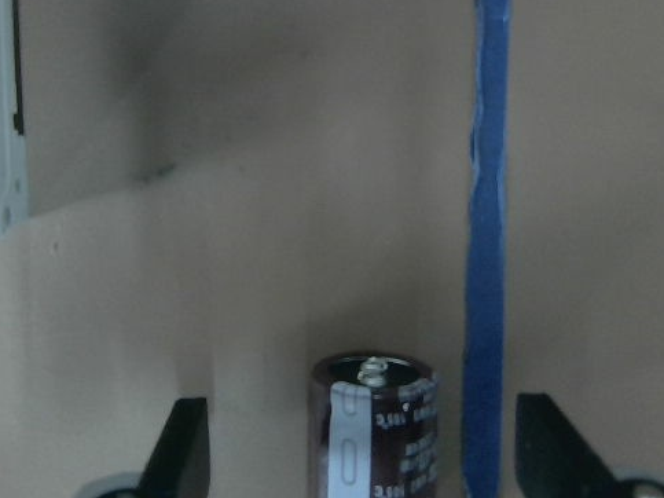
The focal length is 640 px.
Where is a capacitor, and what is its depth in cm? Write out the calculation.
Position in the image: (370, 398)
Endpoints: (310, 436), (436, 436)
Span in the image = 436 - 310 = 126 px
Actual span ≈ 2.9 cm
Depth = focal length * actual span / span in the image = 640 * 2.9 / 126 = 14.7 cm
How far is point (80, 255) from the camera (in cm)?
15.8
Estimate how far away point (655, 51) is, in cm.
17.0
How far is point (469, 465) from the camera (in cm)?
17.2
